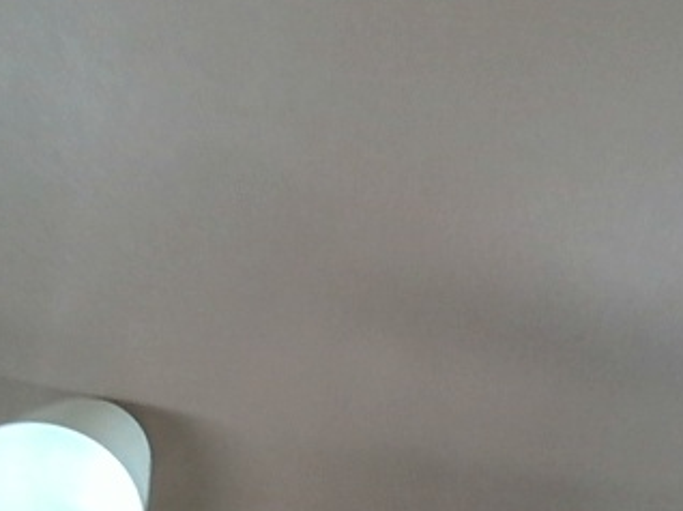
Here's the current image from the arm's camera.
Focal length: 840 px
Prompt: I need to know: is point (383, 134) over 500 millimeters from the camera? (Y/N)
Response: N

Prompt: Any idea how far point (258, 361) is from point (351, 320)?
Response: About 47 millimeters

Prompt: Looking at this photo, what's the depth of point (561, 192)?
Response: About 390 millimeters

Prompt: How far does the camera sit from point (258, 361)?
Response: About 386 millimeters

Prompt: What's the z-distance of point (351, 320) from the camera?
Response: About 388 millimeters

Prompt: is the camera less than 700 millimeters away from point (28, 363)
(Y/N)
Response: Y

